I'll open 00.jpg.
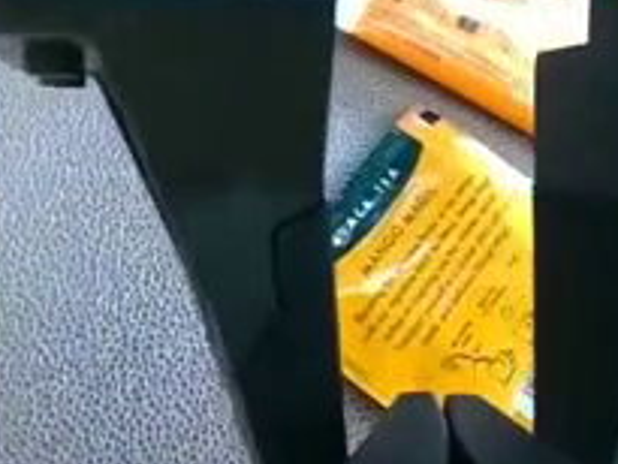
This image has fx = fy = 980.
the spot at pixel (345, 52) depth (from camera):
21.9 cm
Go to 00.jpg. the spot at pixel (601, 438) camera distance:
10.9 cm
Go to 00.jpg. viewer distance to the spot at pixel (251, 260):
9.4 cm
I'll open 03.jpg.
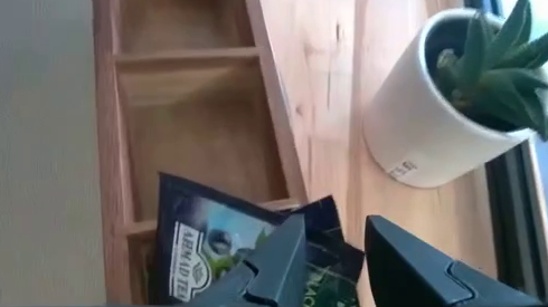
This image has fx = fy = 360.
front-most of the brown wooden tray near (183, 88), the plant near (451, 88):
The plant
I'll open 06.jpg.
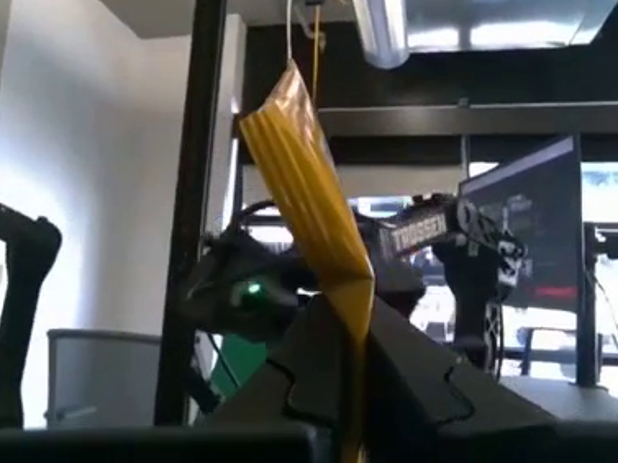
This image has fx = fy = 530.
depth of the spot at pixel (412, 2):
277.0 cm
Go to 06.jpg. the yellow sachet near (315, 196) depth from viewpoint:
8.9 cm
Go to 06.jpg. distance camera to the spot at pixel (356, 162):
332.5 cm
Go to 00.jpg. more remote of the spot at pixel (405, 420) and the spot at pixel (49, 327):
The spot at pixel (49, 327)
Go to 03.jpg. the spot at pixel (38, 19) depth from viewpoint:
22.2 cm
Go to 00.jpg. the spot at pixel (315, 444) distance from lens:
10.1 cm
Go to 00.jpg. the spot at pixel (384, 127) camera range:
21.3 cm
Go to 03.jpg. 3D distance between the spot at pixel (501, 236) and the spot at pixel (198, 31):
22.1 cm
